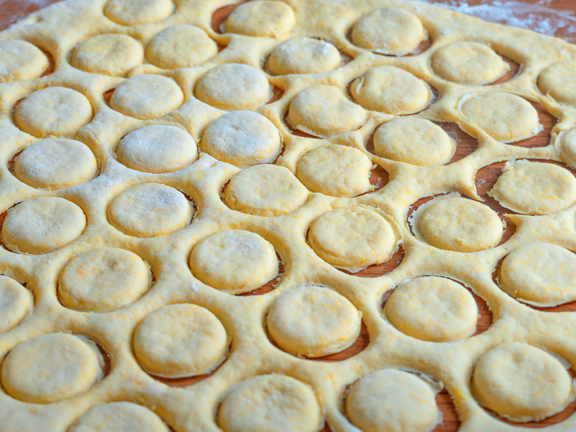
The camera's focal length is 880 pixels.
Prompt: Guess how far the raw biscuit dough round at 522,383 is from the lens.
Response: The depth is 513mm.

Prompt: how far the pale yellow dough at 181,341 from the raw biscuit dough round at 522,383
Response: I get 202mm.

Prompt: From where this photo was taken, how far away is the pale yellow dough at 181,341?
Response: Around 529mm.

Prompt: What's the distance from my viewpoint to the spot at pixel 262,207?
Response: I'd say 606mm.

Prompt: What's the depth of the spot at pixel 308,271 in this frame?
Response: The spot at pixel 308,271 sits about 572mm away.

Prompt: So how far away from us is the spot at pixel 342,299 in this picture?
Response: Roughly 553mm from the viewpoint.

